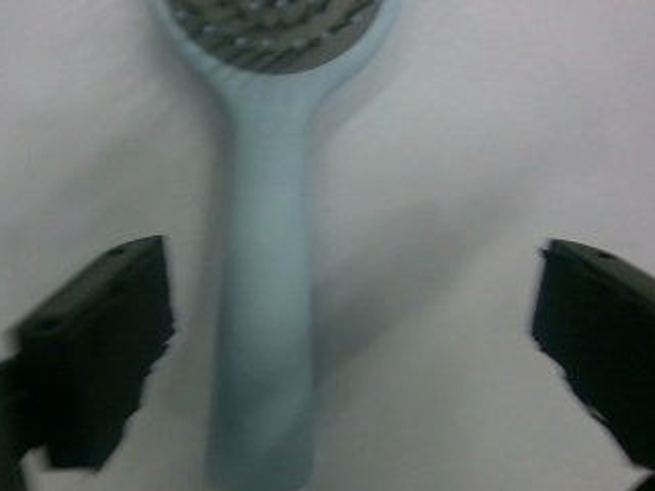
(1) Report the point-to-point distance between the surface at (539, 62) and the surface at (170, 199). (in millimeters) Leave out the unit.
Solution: 126
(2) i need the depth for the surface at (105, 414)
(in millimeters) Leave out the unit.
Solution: 68
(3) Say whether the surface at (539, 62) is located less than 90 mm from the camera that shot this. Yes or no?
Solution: no
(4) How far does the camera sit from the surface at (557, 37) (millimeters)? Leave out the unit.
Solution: 146
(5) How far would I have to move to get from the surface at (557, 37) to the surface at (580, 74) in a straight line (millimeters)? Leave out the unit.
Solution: 14
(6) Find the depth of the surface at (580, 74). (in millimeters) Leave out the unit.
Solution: 147
